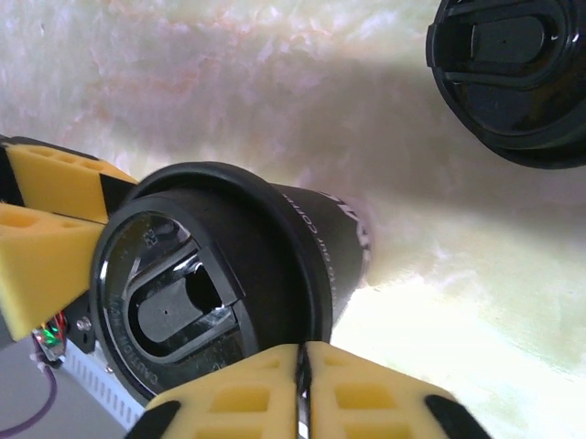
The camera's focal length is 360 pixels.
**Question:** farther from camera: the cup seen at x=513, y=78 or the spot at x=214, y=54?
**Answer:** The farther one is the spot at x=214, y=54.

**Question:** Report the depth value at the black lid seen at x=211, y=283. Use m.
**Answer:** Around 0.099 metres.

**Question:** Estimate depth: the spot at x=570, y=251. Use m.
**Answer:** I'd say 0.153 metres.

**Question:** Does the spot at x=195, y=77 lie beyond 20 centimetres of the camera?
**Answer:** Yes

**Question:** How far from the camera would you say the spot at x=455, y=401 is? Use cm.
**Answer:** I'd say 6.2 centimetres.

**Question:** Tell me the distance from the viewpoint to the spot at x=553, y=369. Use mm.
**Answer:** Looks like 160 millimetres.

